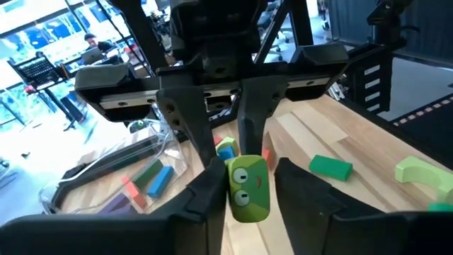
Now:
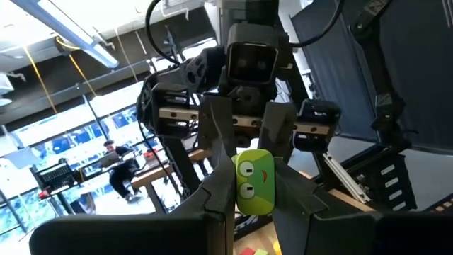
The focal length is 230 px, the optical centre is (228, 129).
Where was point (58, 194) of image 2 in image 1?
[45, 90]
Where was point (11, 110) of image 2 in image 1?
out of view
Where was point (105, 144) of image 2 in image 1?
[85, 38]
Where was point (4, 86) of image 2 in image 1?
out of view
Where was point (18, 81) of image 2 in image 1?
out of view
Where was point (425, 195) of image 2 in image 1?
[403, 105]
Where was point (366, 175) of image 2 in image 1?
[348, 74]
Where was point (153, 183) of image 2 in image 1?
hidden
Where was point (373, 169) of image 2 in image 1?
[357, 68]
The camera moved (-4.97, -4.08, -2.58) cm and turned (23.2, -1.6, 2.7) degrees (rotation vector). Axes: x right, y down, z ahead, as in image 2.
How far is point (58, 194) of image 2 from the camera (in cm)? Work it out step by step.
In image 1: (45, 90)
Lens distortion: small
Corrected for the turn = (45, 90) rotated by (-23.2, 1.6, -2.7) degrees = (52, 193)
Disparity in x = 52 - 58 = -6 px, too small to triangulate
Depth ~ 356.0 cm
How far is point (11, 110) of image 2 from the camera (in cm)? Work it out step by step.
In image 1: out of view, so can't triangulate
Depth ~ 372.3 cm
